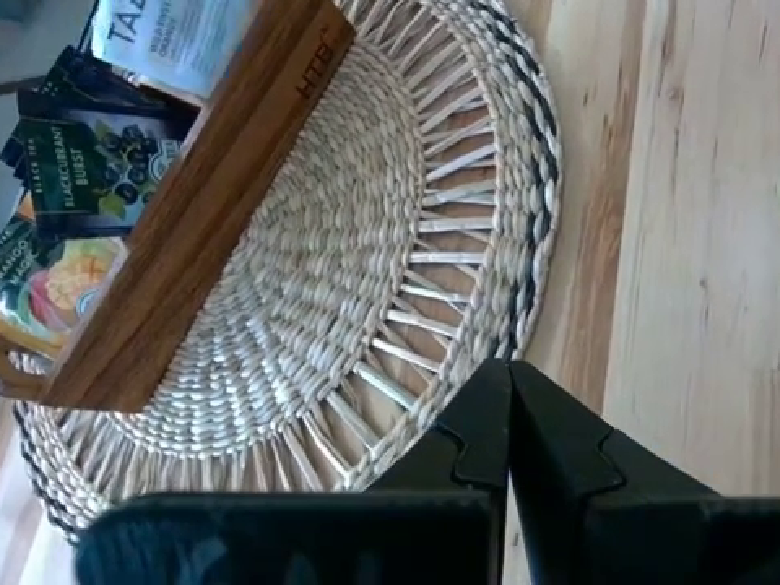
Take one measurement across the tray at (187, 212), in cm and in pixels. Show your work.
True size ≈ 24.3 cm
Edges: (27, 399), (352, 37)
Size in the image = √((352 - 27)² + (399 - 37)²) = 486 px
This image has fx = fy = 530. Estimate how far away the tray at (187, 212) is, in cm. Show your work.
Depth = focal length · true size / size in the image = 530 · 24.3 / 486 = 26.5 cm
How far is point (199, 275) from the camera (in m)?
0.277
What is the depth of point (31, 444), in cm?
31.9
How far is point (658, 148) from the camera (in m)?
0.208
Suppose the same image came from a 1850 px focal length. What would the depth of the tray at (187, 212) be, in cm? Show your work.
Depth = focal length · true size / size in the image = 1850 · 24.3 / 486 = 92.5 cm
